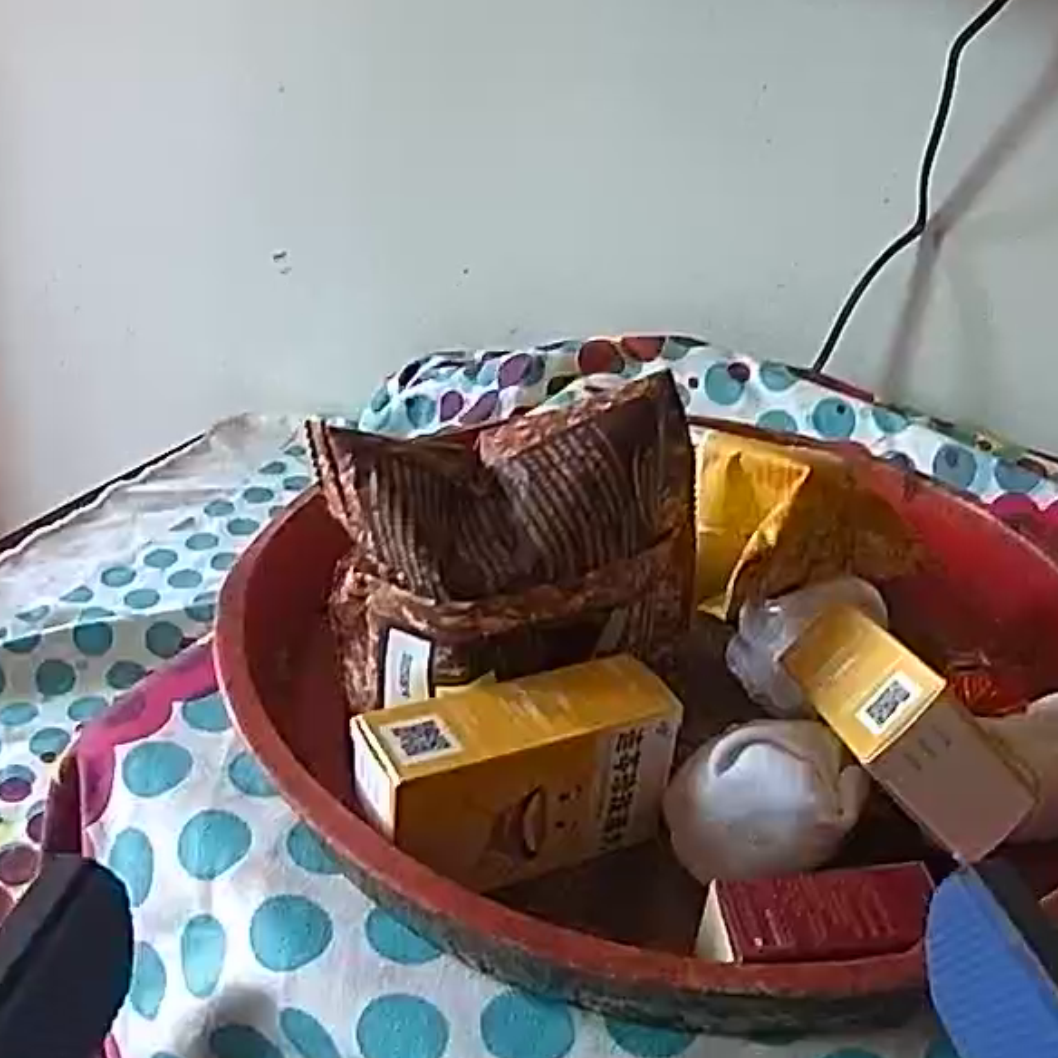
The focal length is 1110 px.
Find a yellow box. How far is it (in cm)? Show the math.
Position in the image: (529, 769)
Endpoints: (366, 817), (677, 745)
Apparent span = sqrt((677 - 366)^2 + (817 - 745)^2) = 319 px
Real span: about 8.9 cm
Distance from the camera = focal length * real span / apparent span = 1110 * 8.9 / 319 = 31.0 cm
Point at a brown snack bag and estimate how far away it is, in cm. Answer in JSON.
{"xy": [529, 497], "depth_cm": 31.7}
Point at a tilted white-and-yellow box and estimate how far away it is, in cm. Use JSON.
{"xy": [910, 732], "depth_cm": 26.8}
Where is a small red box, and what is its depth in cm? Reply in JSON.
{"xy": [819, 913], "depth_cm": 26.3}
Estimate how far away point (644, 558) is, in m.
0.33
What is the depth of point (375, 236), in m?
0.80
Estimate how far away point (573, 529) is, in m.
0.31
